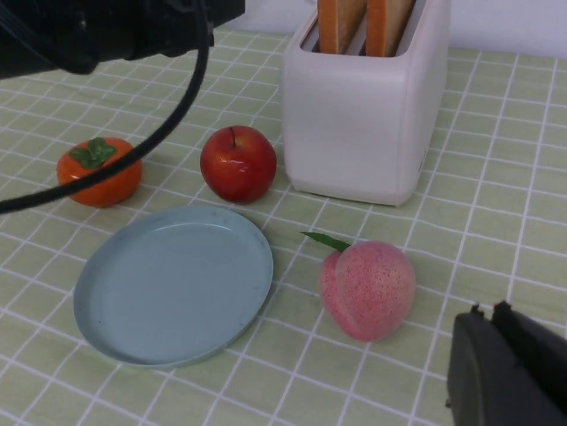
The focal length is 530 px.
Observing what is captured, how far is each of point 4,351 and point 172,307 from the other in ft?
0.517

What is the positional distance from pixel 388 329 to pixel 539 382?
0.341 m

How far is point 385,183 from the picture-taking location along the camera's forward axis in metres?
0.503

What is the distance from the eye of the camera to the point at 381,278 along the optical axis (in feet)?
1.336

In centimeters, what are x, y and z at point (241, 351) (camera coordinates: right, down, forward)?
(-3.6, 11.8, 45.5)

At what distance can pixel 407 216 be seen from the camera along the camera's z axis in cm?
54.0

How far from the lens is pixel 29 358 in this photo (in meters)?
0.478

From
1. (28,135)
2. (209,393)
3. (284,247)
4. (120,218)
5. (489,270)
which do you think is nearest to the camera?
(209,393)

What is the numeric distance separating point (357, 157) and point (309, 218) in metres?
0.095

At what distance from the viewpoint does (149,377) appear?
1.471ft

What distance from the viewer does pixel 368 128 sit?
0.467m

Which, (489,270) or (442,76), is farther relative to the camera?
(442,76)

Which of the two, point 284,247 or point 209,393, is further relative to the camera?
point 284,247

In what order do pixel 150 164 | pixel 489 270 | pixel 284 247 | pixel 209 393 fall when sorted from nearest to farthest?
1. pixel 209 393
2. pixel 489 270
3. pixel 284 247
4. pixel 150 164

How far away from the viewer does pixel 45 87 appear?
832mm

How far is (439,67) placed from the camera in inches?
21.40

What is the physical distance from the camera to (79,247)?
570 millimetres

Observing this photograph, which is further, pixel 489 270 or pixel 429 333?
pixel 489 270

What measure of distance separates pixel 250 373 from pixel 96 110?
48.5 cm

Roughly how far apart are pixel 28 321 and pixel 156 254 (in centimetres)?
13.4

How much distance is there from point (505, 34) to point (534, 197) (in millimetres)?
290

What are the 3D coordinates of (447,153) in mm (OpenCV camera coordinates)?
(182, -66, 601)

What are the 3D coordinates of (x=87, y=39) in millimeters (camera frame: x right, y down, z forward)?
(-111, -98, 305)
